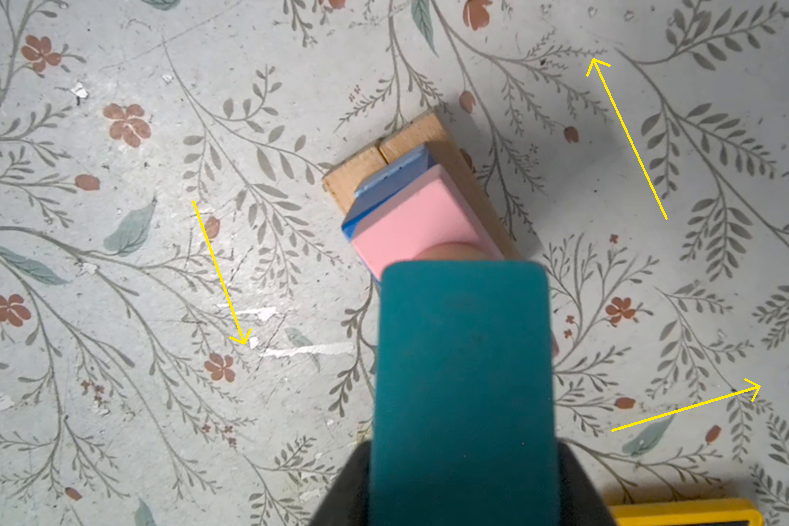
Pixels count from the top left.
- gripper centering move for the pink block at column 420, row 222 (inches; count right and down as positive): (-0.4, -1.0)
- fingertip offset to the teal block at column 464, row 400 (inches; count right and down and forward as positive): (0.0, -1.0, -0.2)
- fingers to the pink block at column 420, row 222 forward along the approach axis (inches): 1.8
